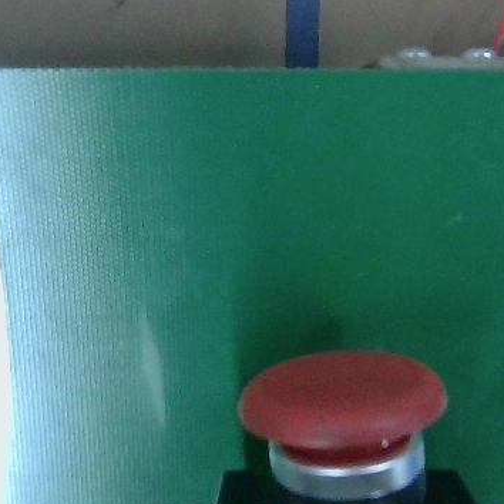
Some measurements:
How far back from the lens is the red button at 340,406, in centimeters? 12.5 centimeters
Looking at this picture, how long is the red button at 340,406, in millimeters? 41 millimeters
